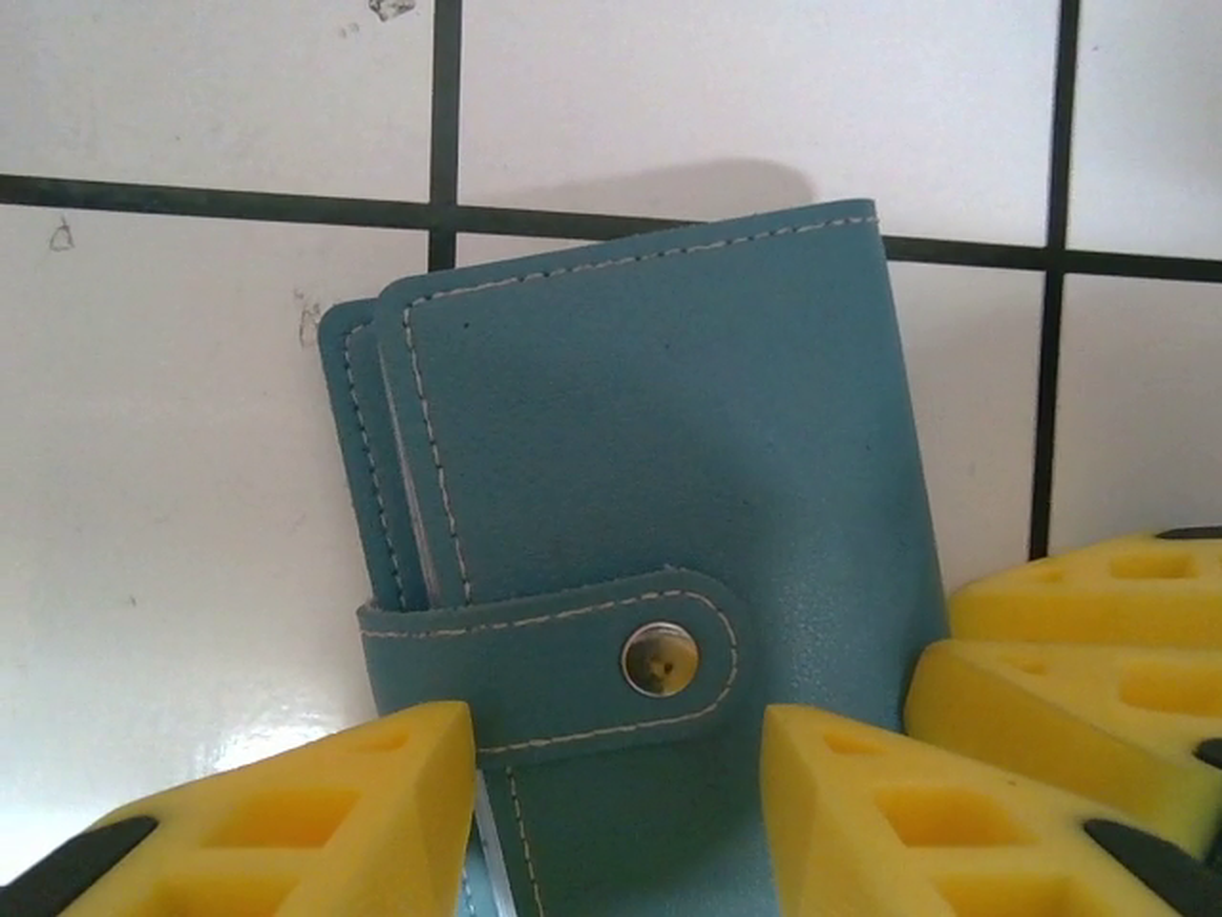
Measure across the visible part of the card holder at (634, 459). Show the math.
Physical span ≈ 7.8 cm
Edge pixels: (361, 633), (931, 535)
Span in the image = √((931 − 361)² + (633 − 535)²) = 578 px
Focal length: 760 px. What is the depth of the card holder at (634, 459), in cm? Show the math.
Distance from the camera = focal length × physical span / span in the image = 760 × 7.8 / 578 = 10.3 cm
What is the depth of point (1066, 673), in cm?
8.6
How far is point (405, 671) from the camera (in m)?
0.096
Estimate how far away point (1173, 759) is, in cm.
6.7
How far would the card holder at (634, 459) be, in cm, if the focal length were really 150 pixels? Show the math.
Distance from the camera = focal length × physical span / span in the image = 150 × 7.8 / 578 = 2.0 cm
